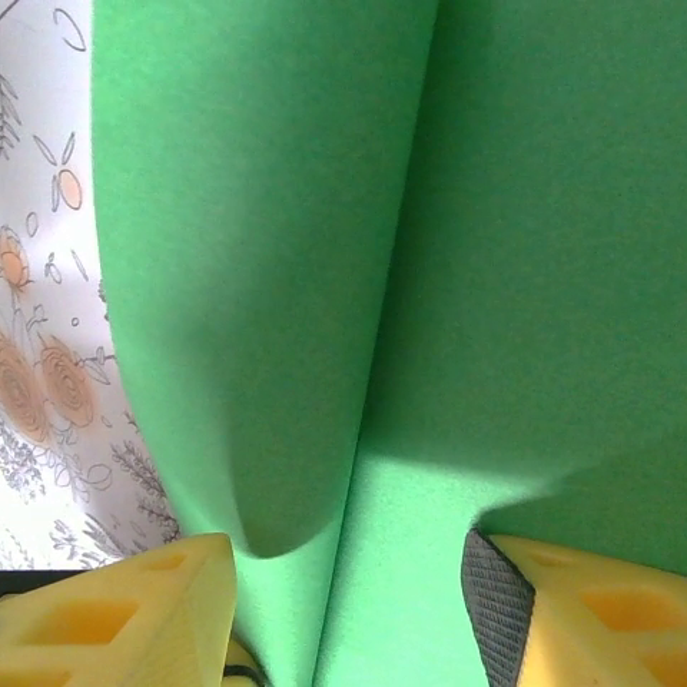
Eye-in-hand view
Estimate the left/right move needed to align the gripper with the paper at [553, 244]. 2.3 centimeters right
